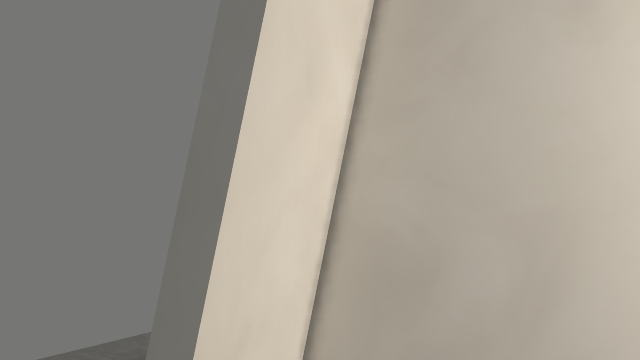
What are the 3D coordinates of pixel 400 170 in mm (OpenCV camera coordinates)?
(172, -20, 1158)

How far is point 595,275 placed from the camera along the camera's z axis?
1.005 m

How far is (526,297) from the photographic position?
1.043 meters

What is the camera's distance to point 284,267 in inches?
40.13

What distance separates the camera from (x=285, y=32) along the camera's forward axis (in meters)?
0.865

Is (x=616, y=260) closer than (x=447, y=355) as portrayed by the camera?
Yes

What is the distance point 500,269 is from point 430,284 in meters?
0.141

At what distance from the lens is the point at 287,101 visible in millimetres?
913

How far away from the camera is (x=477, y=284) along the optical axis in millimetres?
1078

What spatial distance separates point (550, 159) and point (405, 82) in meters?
0.336

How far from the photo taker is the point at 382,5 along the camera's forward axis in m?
1.211

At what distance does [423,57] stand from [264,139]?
1.565 ft

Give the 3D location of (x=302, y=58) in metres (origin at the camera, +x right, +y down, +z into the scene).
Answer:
(-0.030, -0.210, 0.937)

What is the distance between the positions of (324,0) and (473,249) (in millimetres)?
562

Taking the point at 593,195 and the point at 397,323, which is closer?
the point at 593,195

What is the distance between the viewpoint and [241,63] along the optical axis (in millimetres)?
801

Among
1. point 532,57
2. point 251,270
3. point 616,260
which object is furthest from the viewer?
point 532,57

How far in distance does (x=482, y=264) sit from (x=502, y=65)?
40.4cm

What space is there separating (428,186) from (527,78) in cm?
29.1

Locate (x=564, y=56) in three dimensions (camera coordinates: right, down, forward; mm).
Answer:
(479, -242, 1063)

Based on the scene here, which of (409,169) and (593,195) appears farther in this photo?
(409,169)

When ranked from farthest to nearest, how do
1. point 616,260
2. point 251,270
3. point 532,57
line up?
point 532,57
point 616,260
point 251,270

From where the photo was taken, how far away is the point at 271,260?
0.962 m
